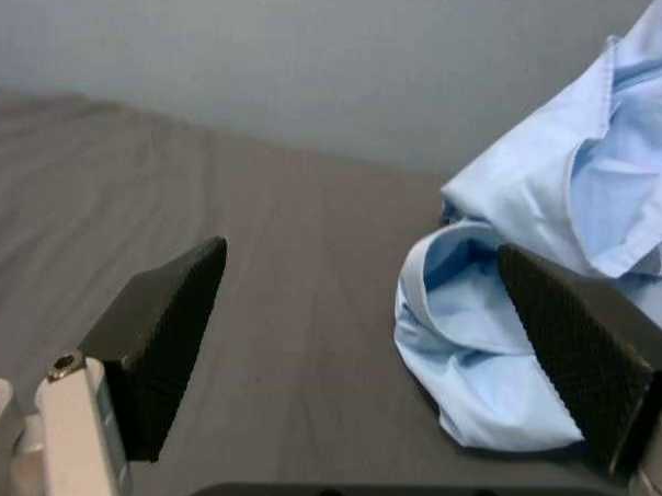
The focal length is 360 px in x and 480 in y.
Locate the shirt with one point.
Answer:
(522,217)

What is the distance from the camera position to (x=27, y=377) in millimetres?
265

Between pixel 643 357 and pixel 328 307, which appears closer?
pixel 643 357

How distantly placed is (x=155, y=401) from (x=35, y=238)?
385mm

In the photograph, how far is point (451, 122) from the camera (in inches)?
25.23

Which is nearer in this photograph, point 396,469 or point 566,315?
point 566,315

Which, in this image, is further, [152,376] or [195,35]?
[195,35]

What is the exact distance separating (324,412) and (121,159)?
0.405 m

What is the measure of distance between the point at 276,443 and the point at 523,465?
0.186m

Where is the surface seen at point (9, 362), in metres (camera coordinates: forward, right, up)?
(0.271, -0.248, -0.066)

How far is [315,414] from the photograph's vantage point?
0.273 meters

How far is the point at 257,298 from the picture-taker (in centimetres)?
34.4

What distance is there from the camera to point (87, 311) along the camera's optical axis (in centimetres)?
31.1

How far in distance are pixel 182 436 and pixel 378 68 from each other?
53.3 centimetres

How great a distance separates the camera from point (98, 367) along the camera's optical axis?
0.241 feet

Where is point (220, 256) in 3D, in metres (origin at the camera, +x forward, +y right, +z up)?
(0.119, -0.037, -0.002)

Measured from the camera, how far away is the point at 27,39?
649 millimetres

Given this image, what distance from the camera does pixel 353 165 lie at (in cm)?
56.9
